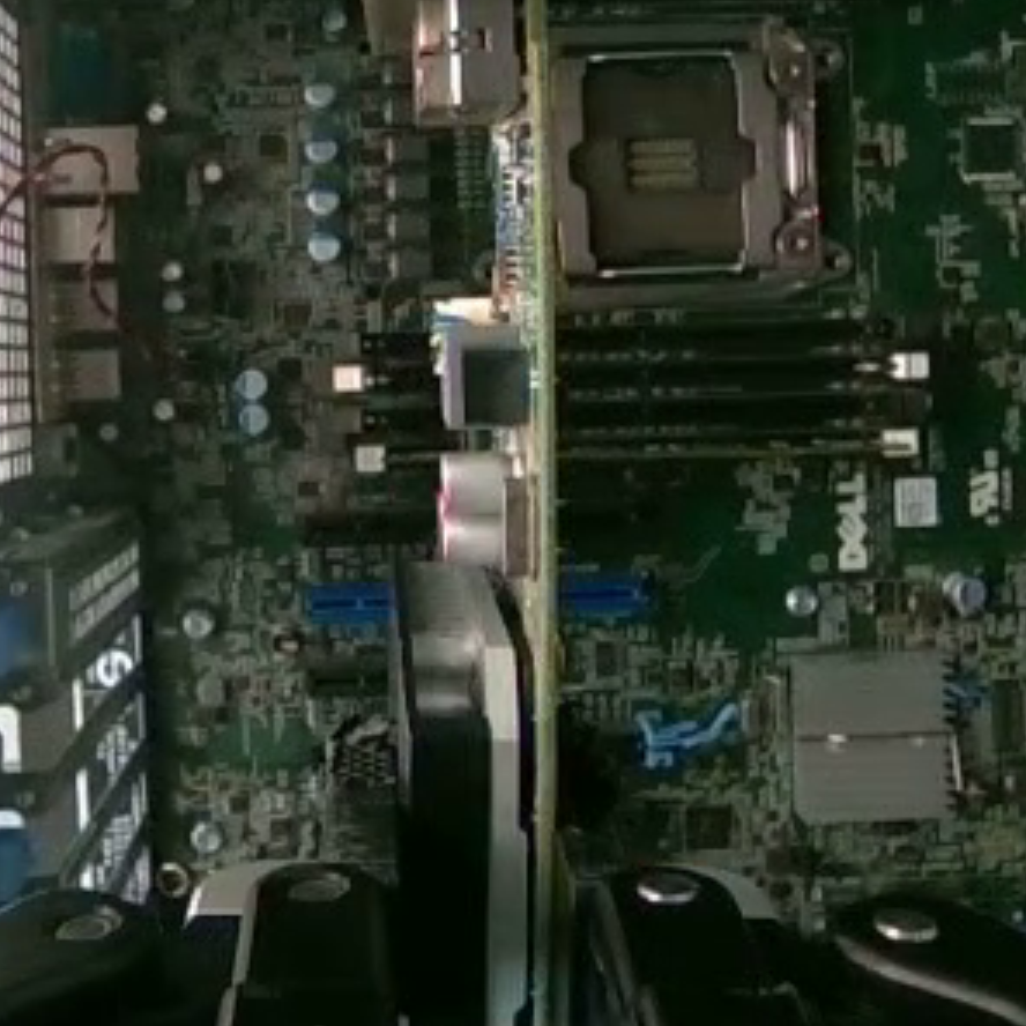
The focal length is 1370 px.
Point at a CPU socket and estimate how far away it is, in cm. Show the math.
Location: (681, 126)
Opposite edges: (680, 29), (691, 275)
Apparent size = sqrt((691 - 680)**2 + (275 - 29)**2) = 246 px
Physical size ~ 6.7 cm
Depth = focal length * physical size / apparent size = 1370 * 6.7 / 246 = 37.3 cm
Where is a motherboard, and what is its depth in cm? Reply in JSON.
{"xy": [850, 223], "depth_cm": 37.3}
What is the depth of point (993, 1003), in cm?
9.0
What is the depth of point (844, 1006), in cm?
9.7
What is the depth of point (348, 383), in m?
0.353
